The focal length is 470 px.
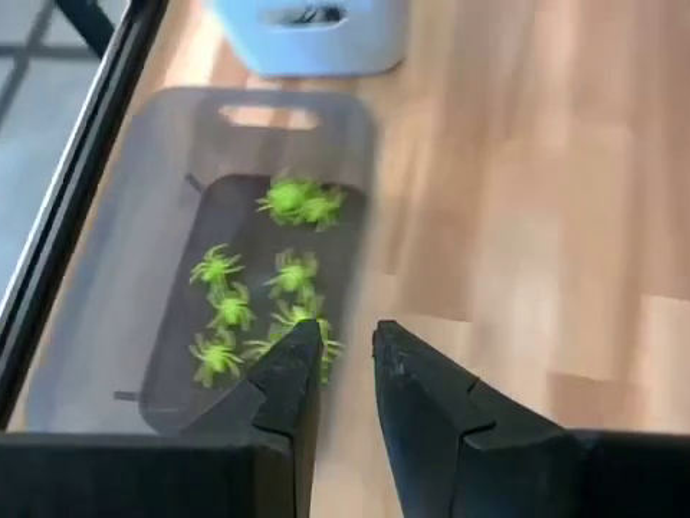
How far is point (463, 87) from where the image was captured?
1.055 ft

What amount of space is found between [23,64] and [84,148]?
73.82 inches

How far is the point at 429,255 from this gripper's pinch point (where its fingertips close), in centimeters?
18.4

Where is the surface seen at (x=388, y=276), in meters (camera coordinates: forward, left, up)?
(0.285, -0.026, -0.011)

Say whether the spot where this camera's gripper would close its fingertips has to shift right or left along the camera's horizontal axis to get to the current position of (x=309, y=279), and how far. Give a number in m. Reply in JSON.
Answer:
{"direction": "left", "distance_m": 0.023}

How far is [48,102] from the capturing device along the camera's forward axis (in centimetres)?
162.0

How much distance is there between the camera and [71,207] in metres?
0.323

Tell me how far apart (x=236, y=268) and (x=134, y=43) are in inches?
8.72

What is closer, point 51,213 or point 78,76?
point 51,213

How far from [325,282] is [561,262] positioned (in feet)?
0.443

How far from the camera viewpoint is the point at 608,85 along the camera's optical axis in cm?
30.5

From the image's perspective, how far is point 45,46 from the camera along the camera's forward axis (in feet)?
5.683

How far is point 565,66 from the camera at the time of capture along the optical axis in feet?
1.031

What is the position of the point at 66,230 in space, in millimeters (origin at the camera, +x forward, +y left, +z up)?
(321, 201, 20)

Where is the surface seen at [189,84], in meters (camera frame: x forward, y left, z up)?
(0.362, 0.124, 0.139)

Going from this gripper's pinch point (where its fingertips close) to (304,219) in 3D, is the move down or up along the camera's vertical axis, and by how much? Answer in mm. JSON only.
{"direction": "up", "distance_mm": 45}

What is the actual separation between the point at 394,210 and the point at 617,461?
10.49 inches

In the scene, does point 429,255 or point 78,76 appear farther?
point 78,76

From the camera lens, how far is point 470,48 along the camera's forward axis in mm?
331

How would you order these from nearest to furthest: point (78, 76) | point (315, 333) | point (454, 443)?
point (454, 443) → point (315, 333) → point (78, 76)

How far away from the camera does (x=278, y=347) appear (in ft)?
0.282

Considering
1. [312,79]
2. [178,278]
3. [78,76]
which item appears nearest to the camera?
[178,278]

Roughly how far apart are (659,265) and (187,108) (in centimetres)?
27.7

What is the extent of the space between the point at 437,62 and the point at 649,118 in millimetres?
135

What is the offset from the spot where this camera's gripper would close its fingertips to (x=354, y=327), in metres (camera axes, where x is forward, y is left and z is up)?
(0.168, -0.004, -0.020)

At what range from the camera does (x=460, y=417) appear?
0.211 feet
